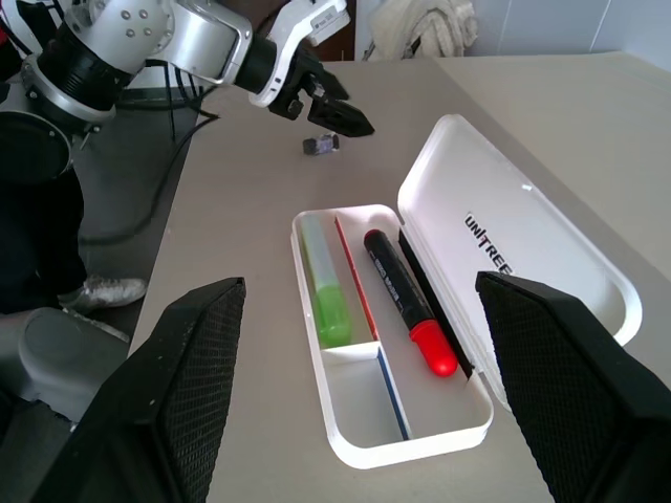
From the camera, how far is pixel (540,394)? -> 7.4 cm
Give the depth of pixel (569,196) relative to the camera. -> 40.4 cm
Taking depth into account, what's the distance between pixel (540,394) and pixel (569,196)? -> 39.3 cm
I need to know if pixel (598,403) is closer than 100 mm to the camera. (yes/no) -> yes
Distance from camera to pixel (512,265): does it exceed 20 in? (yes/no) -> no
